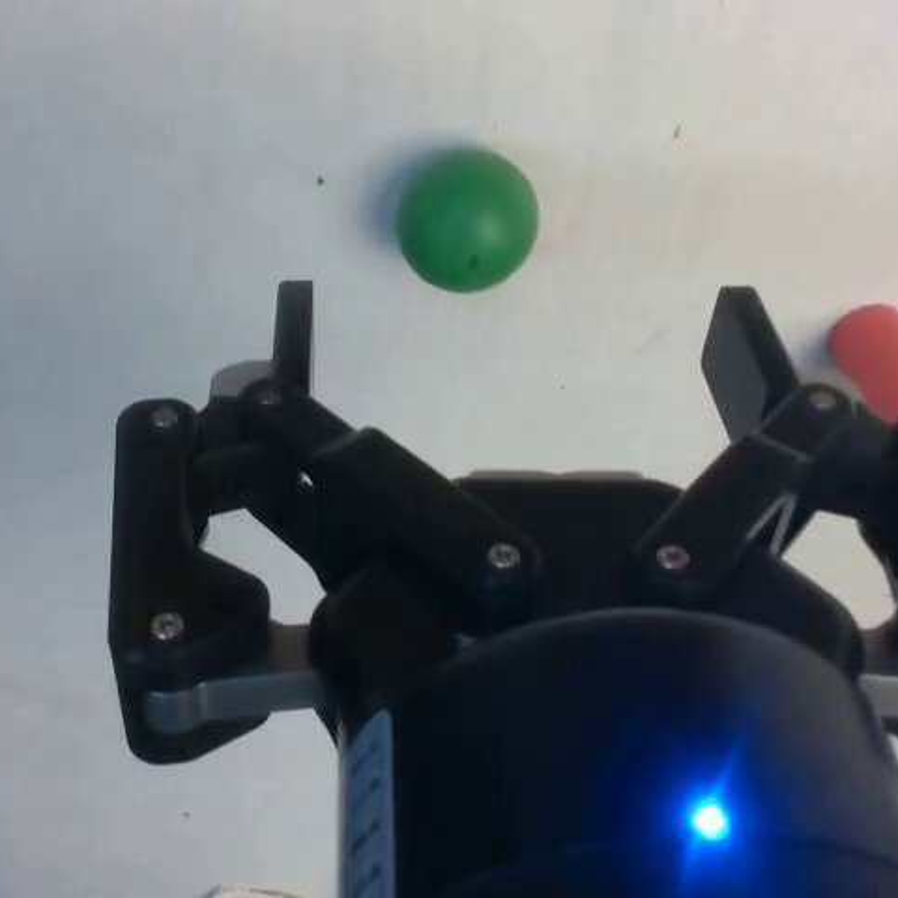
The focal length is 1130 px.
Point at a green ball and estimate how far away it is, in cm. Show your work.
Position in the image: (470, 206)
Endpoints: (416, 272), (518, 170)
Size in pixels = sqrt((518 - 416)^2 + (272 - 170)^2) = 144 px
True size: about 4.3 cm
Distance = focal length * true size / size in pixels = 1130 * 4.3 / 144 = 33.7 cm
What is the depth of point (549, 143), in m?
0.36
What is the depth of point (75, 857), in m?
0.67
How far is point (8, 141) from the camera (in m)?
0.35
